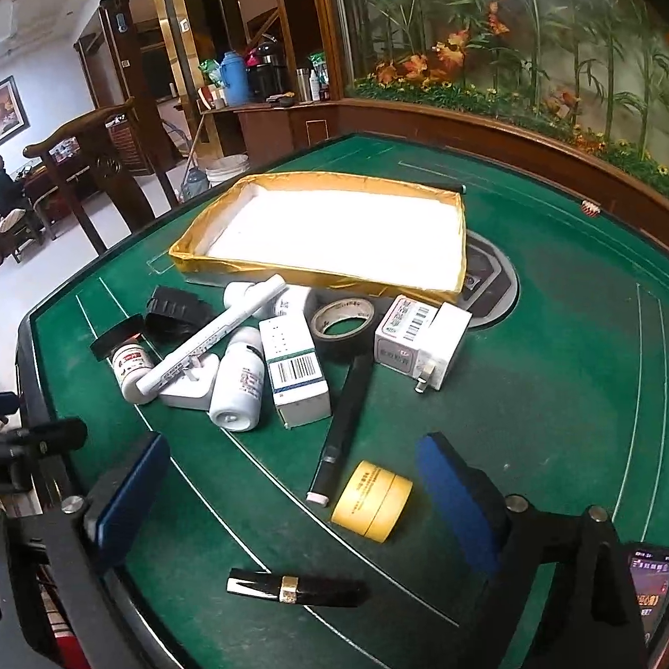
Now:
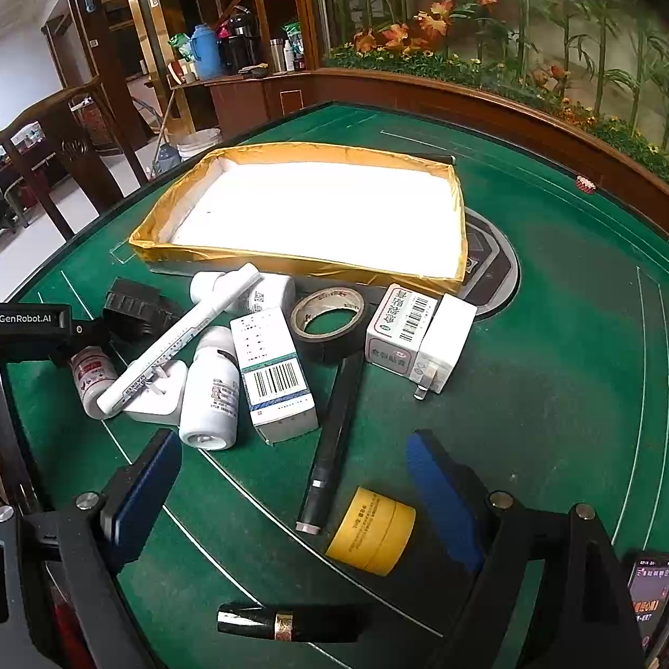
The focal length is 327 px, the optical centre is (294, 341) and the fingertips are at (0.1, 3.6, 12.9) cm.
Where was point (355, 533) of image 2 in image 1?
[357, 496]
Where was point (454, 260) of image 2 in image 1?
[454, 275]
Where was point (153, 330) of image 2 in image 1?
[192, 329]
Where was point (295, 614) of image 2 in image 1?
[300, 578]
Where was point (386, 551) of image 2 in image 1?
[384, 516]
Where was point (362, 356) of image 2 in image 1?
[371, 357]
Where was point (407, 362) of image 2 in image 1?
[409, 360]
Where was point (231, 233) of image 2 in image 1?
[260, 248]
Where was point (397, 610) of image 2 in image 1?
[396, 584]
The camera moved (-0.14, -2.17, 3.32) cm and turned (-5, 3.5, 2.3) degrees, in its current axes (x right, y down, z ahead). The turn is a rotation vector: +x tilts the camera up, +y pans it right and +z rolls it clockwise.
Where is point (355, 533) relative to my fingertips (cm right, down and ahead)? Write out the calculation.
Same point in image 1: (357, 496)
Lens distortion: too large to triangulate
Depth ≈ 12.5 cm
Right of the camera ≈ 2.7 cm
Down from the camera ≈ 8.5 cm
Offset = (right, down, depth) - fingertips = (2.7, 8.5, 12.5) - (0.1, 3.6, 12.9) = (2.6, 4.9, -0.4) cm
Between the fingers? no
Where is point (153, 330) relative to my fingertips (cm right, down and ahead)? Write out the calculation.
Same point in image 1: (192, 329)
Lens distortion: small
With the camera's turn undone = (192, 329) rotated by (5, -3.5, -2.3) degrees = (168, 304)
Parallax in y = 304 - 330 = -26 px
Pixels from centre = 304 - 341 = -37 px
Depth = (focal length × move down - pixels from centre × move ahead) / parallax = (327 × (-2.17) - (-37) × 3.32) / (-26) = (-709.59 - (-122.84)) / (-26) = -586.75 / (-26) = 22.6 cm
Right of the camera ≈ -10.4 cm
Down from the camera ≈ -0.8 cm
Offset = (right, down, depth) - fingertips = (-10.4, -0.8, 22.6) - (0.1, 3.6, 12.9) = (-10.5, -4.4, 9.7) cm
Between the fingers? no
